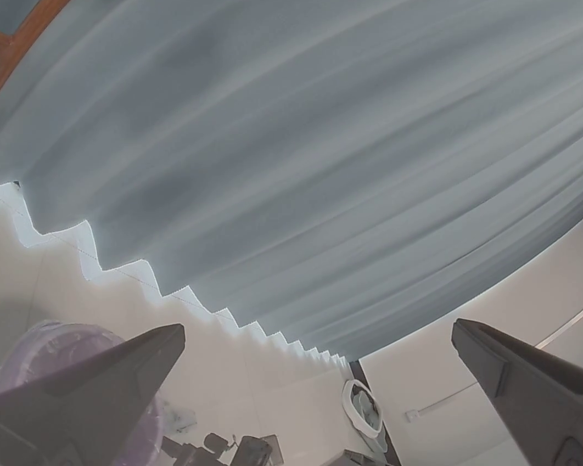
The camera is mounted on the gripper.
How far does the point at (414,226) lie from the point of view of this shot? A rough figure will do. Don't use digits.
Ninety-three centimetres.
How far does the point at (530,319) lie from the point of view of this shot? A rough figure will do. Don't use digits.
One hundred sixty-eight centimetres.
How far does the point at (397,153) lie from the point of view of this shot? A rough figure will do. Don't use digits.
Sixty-seven centimetres.
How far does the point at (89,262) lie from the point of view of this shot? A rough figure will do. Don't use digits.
Seventy-one centimetres.
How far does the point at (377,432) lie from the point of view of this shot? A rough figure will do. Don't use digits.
One hundred fifty-nine centimetres.
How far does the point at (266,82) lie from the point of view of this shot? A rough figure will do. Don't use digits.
Forty-six centimetres.
